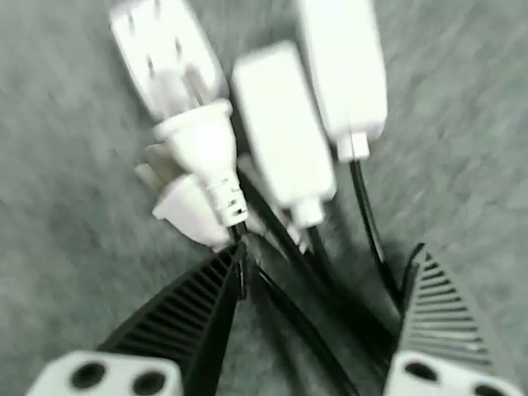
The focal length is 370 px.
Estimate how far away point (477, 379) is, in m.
0.069
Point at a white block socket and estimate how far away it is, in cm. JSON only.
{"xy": [161, 49], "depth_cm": 13.3}
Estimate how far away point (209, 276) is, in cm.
11.2
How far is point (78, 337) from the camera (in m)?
0.152
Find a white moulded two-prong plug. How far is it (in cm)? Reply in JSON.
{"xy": [202, 148], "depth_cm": 12.0}
